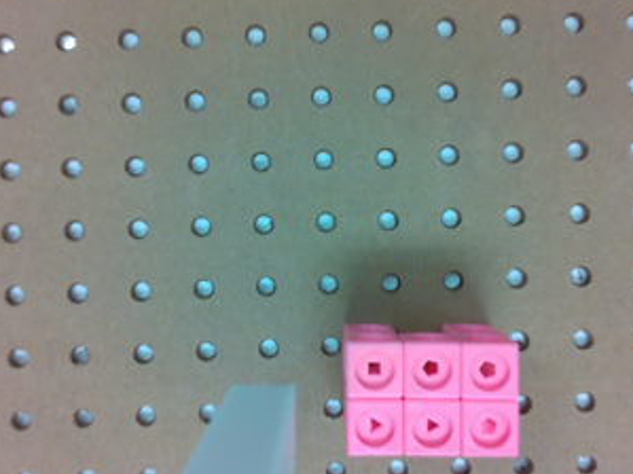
**Question:** What's the distance to the surface at column 595, row 225 from the camera position? (Unit: centimeters)
**Answer:** Around 26.0 cm

**Question:** depth of the surface at column 390, row 178
(Unit: centimeters)
**Answer:** Around 26.1 cm

**Question:** How far away from the viewer does the surface at column 174, row 41 sit? (Unit: centimeters)
**Answer:** Around 26.2 cm

**Question:** How far is the surface at column 566, row 176 from me, looking through this camera? (Unit: centimeters)
**Answer:** Around 25.9 cm

